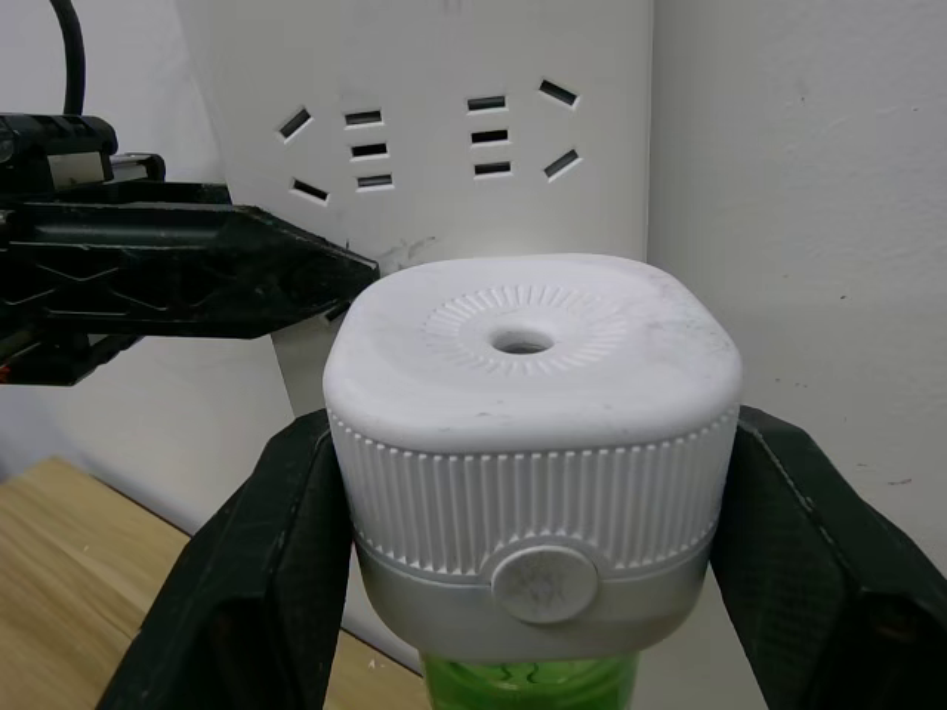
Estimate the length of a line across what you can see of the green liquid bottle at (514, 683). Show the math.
Physical size ~ 3.4 cm
Edges: (427, 684), (634, 682)
Size in pixels = sqrt((634 - 427)**2 + (684 - 682)**2) = 207 px
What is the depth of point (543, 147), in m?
0.113
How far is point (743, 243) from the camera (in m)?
0.137
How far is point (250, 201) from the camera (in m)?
0.121
